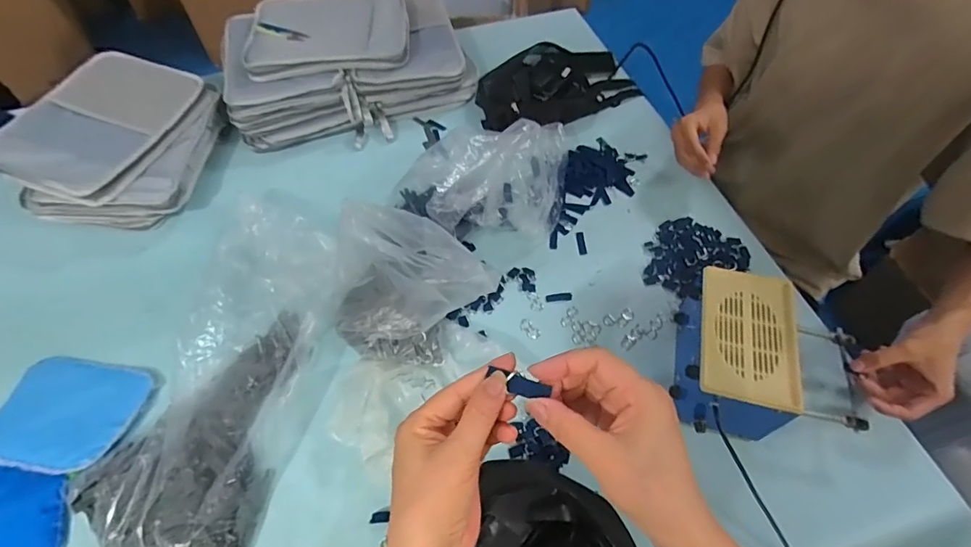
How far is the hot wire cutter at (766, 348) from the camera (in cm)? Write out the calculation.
Edges: (676, 343), (850, 343)
Physical span parallel to the image plane ≈ 22.5 cm
Apparent span = 850 - 676 = 174 px
Focal length ≈ 480 px
Distance = focal length × physical span / apparent span = 480 × 22.5 / 174 = 62.1 cm
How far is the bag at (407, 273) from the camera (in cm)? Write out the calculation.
Edges: (342, 279), (498, 279)
Physical span parallel to the image plane ≈ 21.3 cm
Apparent span = 498 - 342 = 156 px
Distance = focal length × physical span / apparent span = 480 × 21.3 / 156 = 65.5 cm
